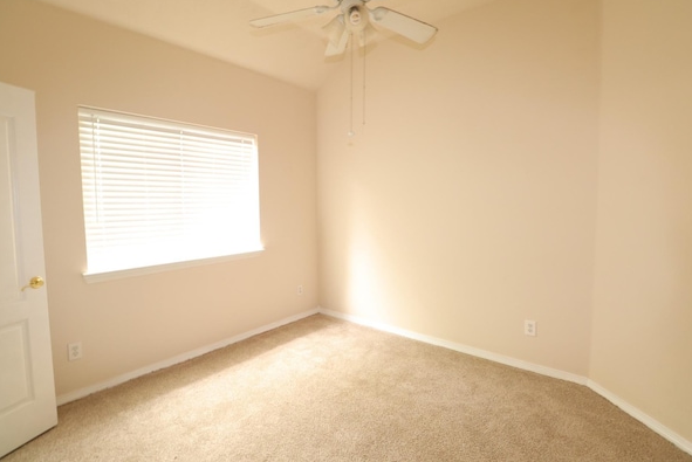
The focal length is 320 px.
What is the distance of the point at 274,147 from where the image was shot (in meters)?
3.39

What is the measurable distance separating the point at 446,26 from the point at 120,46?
259 cm

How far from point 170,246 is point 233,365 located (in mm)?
1140

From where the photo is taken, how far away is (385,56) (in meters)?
3.14

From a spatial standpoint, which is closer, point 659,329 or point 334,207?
point 659,329

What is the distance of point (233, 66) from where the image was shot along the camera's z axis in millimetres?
2953

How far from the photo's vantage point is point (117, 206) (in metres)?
2.38

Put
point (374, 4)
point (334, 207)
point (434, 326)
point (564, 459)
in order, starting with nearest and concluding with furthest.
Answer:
point (564, 459) → point (374, 4) → point (434, 326) → point (334, 207)

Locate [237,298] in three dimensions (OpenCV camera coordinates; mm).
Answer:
(-1067, 661, 3146)

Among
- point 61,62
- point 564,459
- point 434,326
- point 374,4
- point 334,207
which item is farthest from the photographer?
point 334,207

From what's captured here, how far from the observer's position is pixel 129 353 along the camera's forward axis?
2.46 meters

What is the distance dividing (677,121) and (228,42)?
3128 millimetres

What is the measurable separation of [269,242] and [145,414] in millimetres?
1789

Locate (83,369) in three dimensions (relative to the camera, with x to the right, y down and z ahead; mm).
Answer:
(-1824, 958, 2234)

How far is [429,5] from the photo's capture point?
2.57 meters

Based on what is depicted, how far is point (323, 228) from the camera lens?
386 cm

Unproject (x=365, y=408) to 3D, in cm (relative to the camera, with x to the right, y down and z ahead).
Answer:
(13, 116, 212)

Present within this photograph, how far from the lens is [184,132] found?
2746 mm

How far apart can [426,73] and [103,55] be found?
8.34 ft

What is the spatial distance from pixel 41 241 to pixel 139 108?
1.17m

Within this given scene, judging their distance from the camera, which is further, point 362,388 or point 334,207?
point 334,207

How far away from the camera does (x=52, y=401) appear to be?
6.27ft

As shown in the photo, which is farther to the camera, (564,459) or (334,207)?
(334,207)
